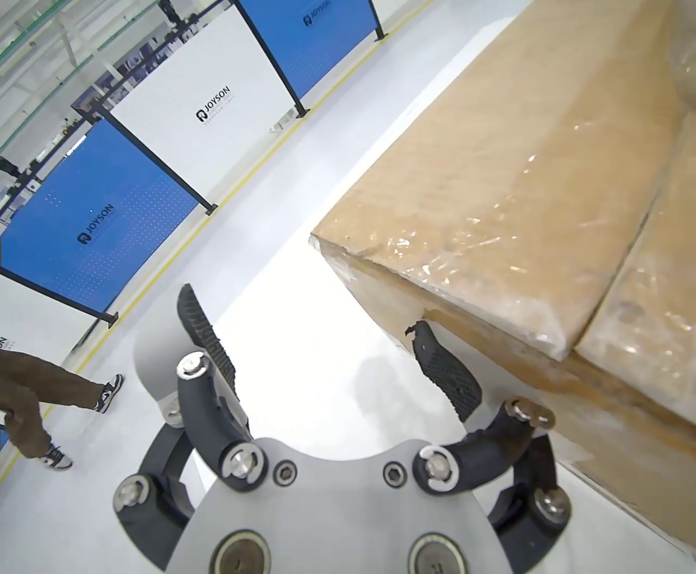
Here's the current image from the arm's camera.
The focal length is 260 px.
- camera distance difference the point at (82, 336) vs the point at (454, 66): 5.8 ft
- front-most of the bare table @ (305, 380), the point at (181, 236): the bare table @ (305, 380)
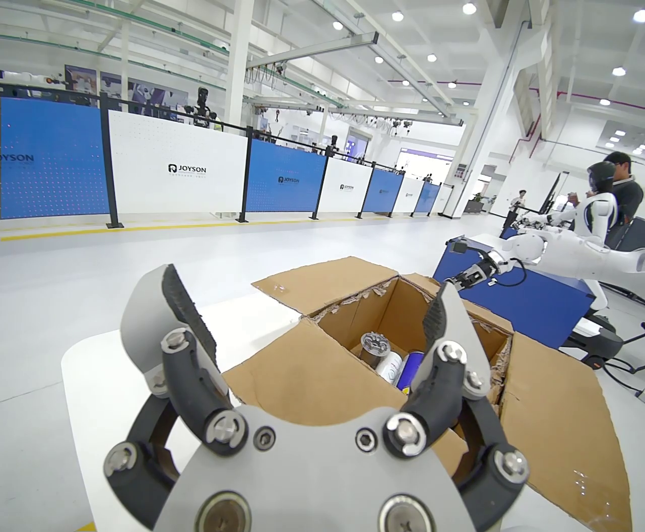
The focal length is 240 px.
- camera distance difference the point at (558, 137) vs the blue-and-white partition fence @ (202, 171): 16.9 ft
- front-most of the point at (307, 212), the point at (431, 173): the point at (307, 212)
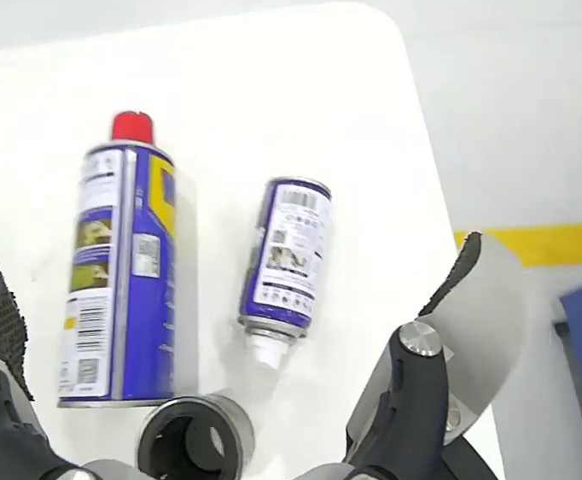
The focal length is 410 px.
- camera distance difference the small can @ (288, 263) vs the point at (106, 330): 0.1 ft
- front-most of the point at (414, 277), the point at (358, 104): the point at (414, 277)
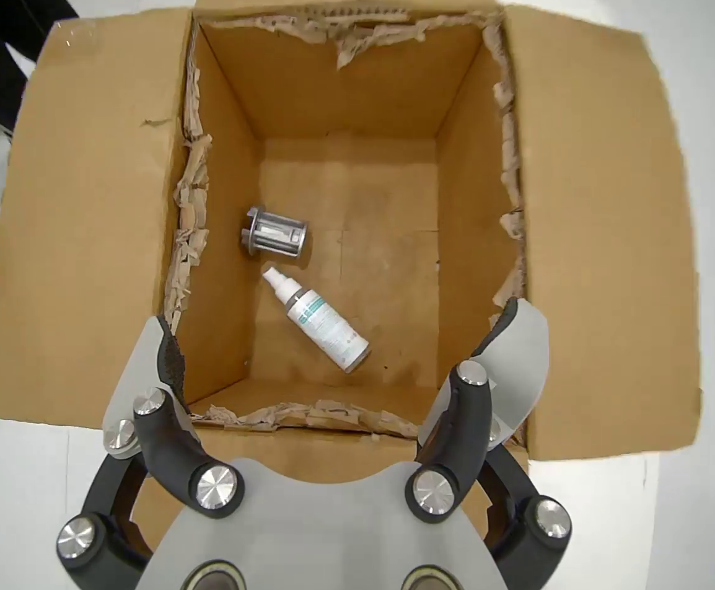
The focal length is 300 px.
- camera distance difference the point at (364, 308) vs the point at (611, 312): 0.5 ft
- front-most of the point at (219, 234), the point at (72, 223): the point at (72, 223)
